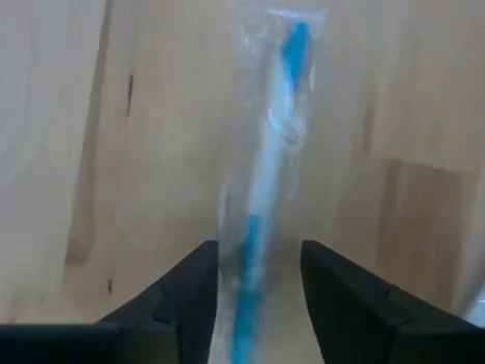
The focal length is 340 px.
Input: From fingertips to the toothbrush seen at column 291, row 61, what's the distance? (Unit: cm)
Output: 6 cm
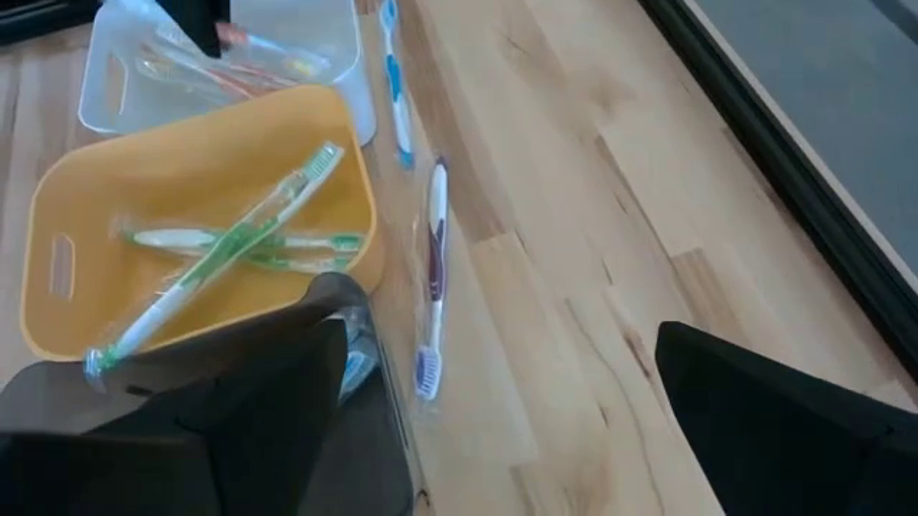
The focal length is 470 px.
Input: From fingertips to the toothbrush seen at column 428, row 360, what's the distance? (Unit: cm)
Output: 21 cm
